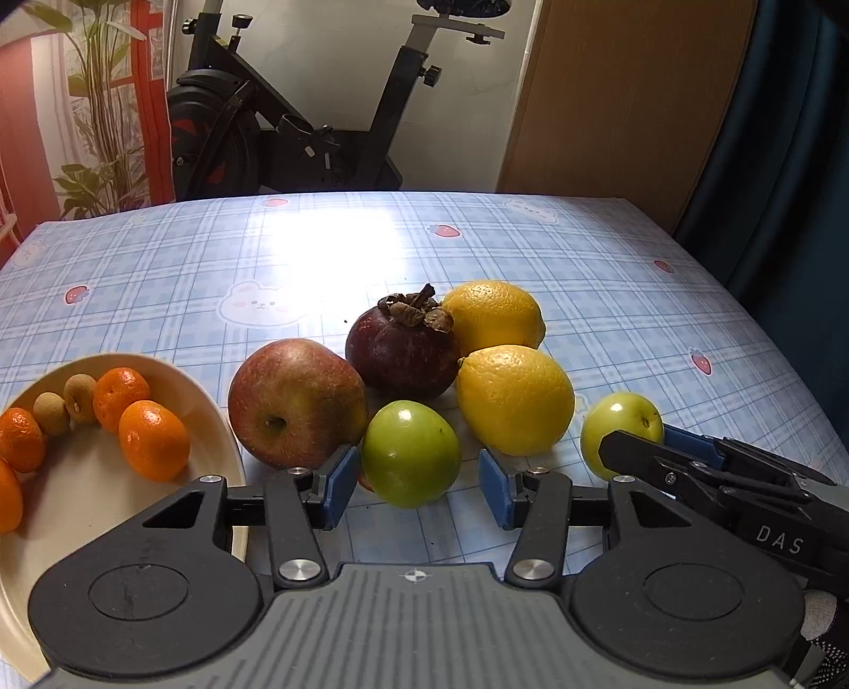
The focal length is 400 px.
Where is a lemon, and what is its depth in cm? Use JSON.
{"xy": [514, 393], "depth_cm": 18.2}
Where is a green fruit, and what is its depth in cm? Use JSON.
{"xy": [411, 448], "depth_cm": 14.9}
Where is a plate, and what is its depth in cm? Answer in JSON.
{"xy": [93, 469], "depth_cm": 15.9}
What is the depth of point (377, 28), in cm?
84.5
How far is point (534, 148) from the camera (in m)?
0.518
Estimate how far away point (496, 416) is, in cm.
18.4
